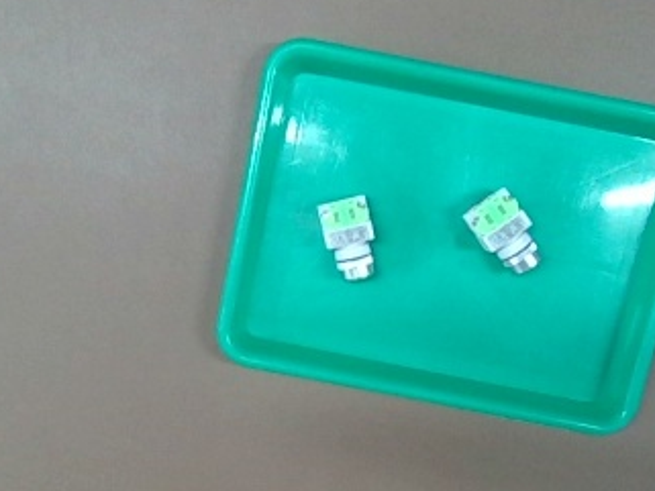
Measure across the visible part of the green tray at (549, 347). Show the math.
Actual span: about 25.1 cm
Opposite edges: (430, 399), (492, 75)
Span in the image = sqrt((492 - 430)^2 + (399 - 75)^2) = 330 px
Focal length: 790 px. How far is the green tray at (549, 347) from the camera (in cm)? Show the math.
Depth = focal length * actual span / span in the image = 790 * 25.1 / 330 = 60.1 cm
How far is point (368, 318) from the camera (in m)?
0.64
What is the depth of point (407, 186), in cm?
62.1
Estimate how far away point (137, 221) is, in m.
0.64
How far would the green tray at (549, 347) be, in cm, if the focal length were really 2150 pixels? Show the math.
Depth = focal length * actual span / span in the image = 2150 * 25.1 / 330 = 163.5 cm
